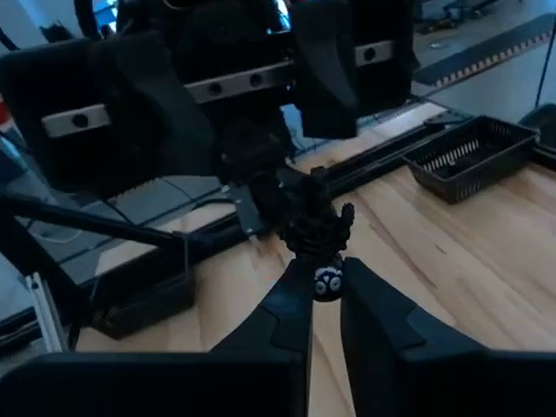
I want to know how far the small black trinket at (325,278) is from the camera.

10.0 centimeters

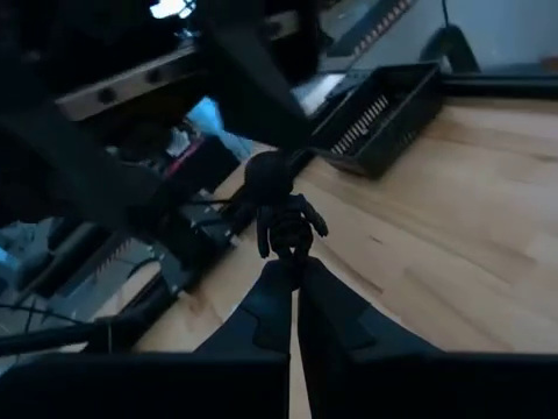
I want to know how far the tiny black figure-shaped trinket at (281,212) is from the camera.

9.9 centimeters

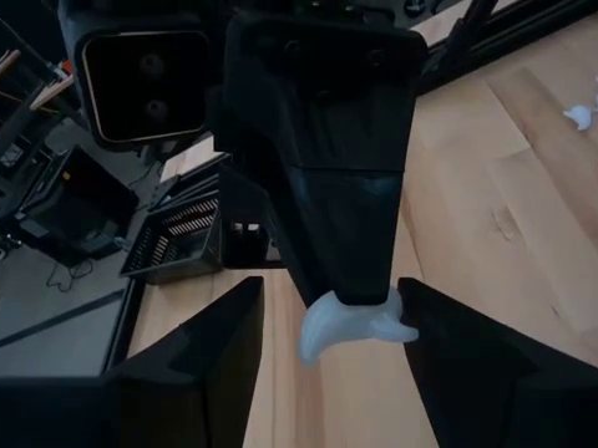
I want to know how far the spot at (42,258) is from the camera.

315.1 centimeters

